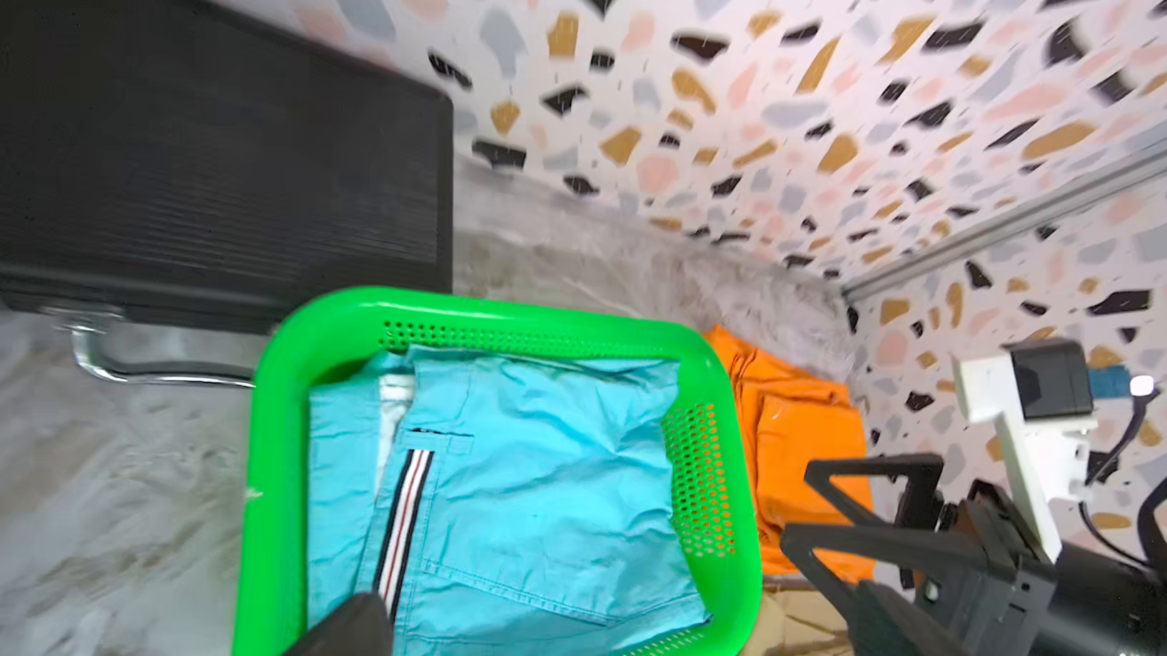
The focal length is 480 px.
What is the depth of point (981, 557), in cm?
19.4
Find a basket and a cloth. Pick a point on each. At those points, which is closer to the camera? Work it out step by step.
Basket: at (331, 336), depth ≈ 28.9 cm
Cloth: at (522, 557), depth ≈ 36.2 cm
Compare the depths: 28.9 < 36.2
Answer: basket
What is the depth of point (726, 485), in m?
0.43
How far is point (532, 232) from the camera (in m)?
0.51
